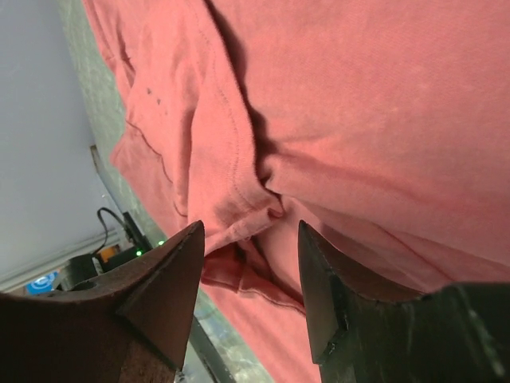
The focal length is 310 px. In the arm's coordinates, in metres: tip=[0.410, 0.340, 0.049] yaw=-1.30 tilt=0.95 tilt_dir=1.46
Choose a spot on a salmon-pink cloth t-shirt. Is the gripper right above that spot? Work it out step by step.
Salmon-pink cloth t-shirt: pixel (351, 117)
Going straight down, the gripper lands at: (278, 215)
Gap right in the image: about 0.036 m
Gap up in the image: about 0.061 m
Image right, in the arm's axes = (cos(yaw), sin(yaw)) = (cos(-1.30), sin(-1.30)) = (0.267, -0.964)
Image up, in the arm's axes = (-sin(yaw), cos(yaw)) = (0.964, 0.267)
Move = gap right * image right + gap up * image up = 0.036 * (0.267, -0.964) + 0.061 * (0.964, 0.267) = (0.068, -0.018) m
New position = tip + move = (0.410, 0.340) + (0.068, -0.018) = (0.478, 0.322) m
Length of the move = sqrt(0.068^2 + (-0.018)^2) = 0.070 m
Lined up (within 0.02 m)? 0.070 >= 0.02, so no
